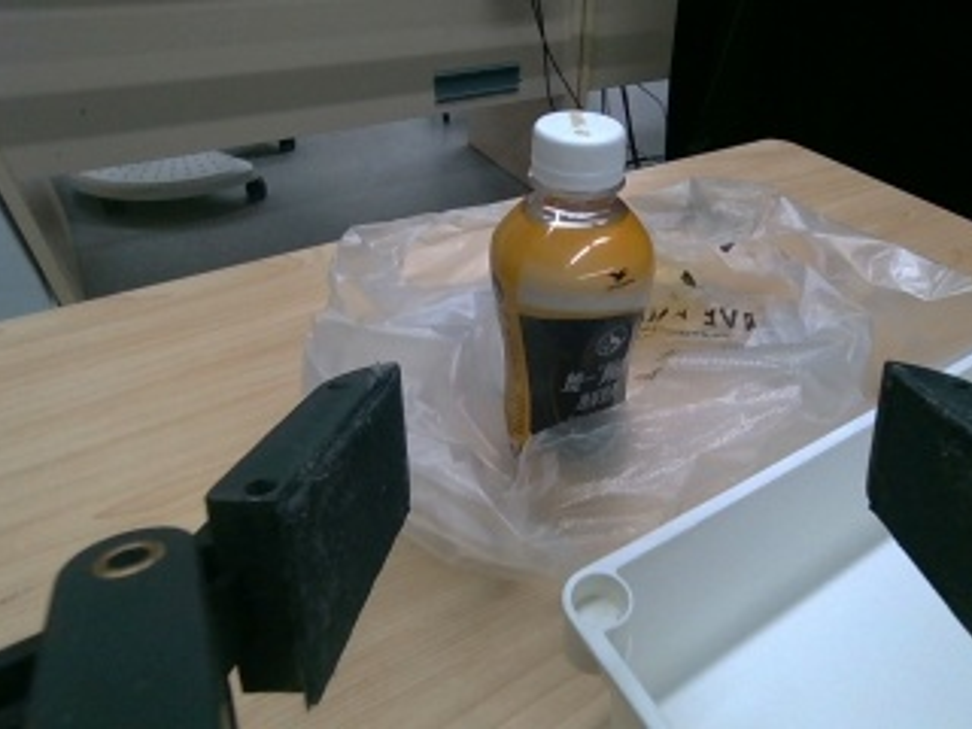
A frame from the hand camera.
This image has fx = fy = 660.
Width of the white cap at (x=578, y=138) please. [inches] about 1.1 in
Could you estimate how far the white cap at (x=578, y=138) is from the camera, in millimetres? about 200 mm
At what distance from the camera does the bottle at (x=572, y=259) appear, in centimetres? about 21.3 cm
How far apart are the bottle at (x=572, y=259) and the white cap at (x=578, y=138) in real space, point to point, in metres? about 0.037 m
